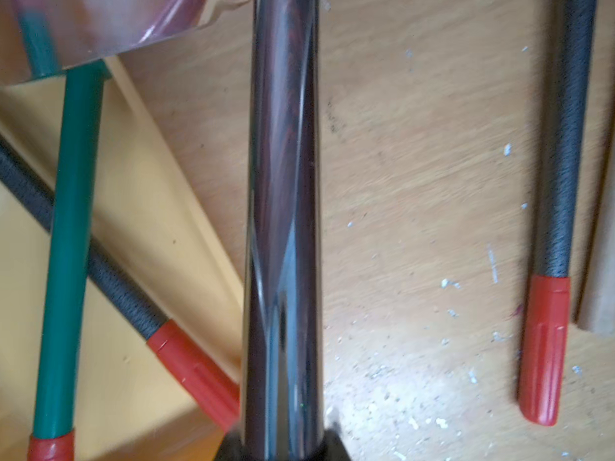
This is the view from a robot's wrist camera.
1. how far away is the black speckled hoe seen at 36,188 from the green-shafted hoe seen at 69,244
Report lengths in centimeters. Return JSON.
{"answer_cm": 5.4}
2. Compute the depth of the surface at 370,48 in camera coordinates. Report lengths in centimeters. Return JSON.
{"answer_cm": 27.7}
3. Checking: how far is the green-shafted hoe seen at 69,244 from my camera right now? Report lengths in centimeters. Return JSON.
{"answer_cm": 19.3}
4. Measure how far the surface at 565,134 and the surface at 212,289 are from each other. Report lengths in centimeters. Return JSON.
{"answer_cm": 28.6}
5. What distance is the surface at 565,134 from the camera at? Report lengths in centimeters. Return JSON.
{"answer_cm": 26.9}
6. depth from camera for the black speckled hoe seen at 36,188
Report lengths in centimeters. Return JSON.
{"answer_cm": 21.1}
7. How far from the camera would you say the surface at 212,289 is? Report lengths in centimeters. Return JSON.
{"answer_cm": 26.2}
